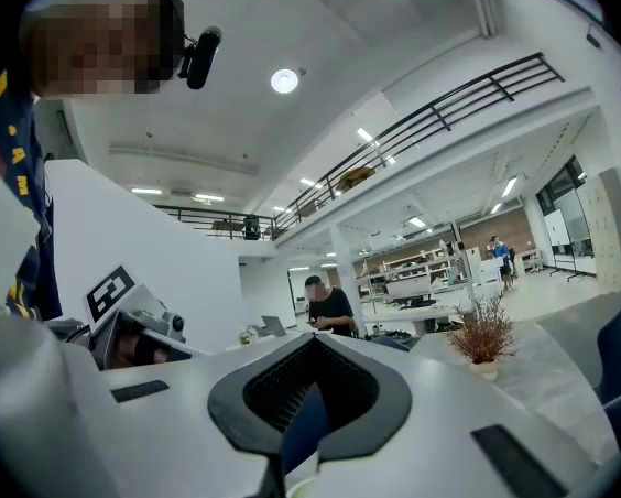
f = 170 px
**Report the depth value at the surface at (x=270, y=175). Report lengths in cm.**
590.6 cm.

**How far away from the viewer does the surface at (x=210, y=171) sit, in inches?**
224.4 in.

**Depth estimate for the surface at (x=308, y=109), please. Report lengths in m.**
3.528 m.

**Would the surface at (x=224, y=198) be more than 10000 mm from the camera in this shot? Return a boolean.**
False

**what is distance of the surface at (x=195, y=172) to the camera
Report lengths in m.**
5.519 m.

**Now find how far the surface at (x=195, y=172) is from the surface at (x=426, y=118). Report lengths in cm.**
733.9 cm.

